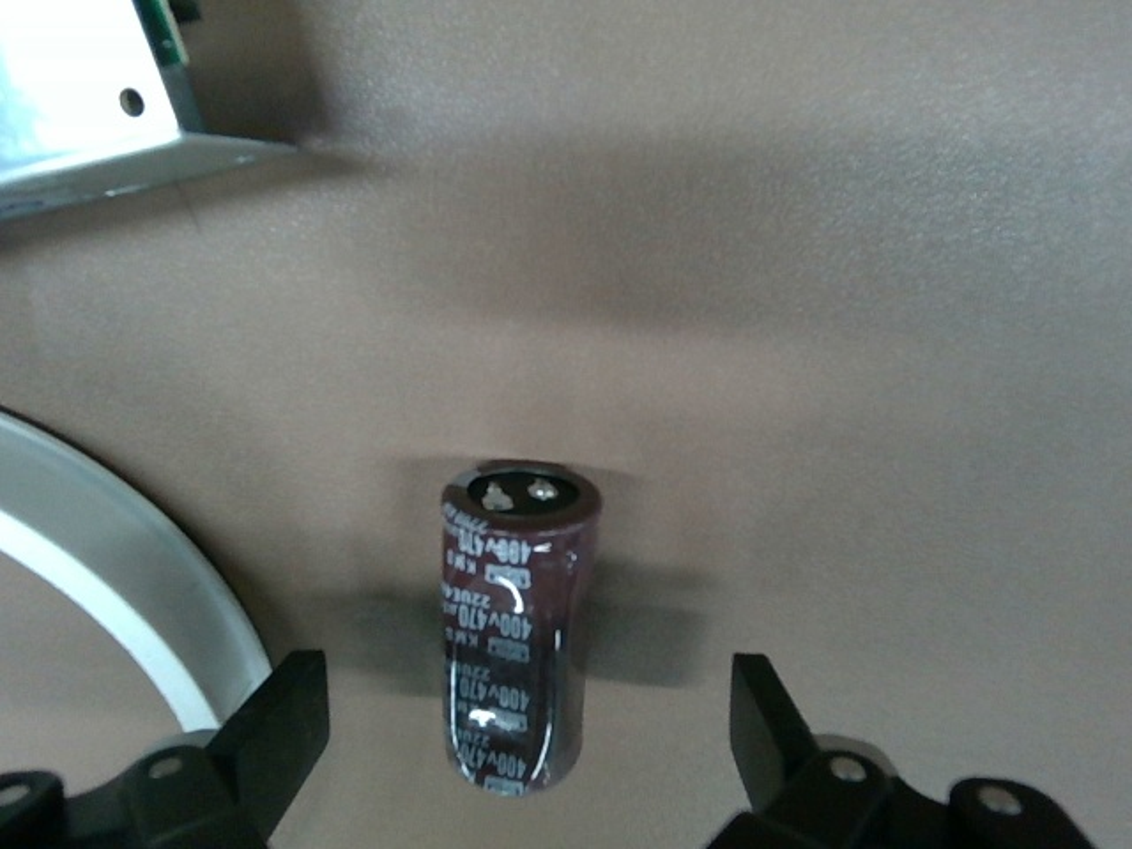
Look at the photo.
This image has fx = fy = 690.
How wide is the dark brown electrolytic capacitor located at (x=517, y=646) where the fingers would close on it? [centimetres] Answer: 2.6 centimetres
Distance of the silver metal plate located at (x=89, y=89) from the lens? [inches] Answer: 3.3 inches
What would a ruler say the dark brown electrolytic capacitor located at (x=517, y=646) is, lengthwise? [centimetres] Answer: 6.6 centimetres
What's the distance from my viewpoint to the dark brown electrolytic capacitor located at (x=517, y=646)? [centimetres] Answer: 12.6 centimetres
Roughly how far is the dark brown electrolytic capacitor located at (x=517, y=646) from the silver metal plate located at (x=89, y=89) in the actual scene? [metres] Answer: 0.104 metres
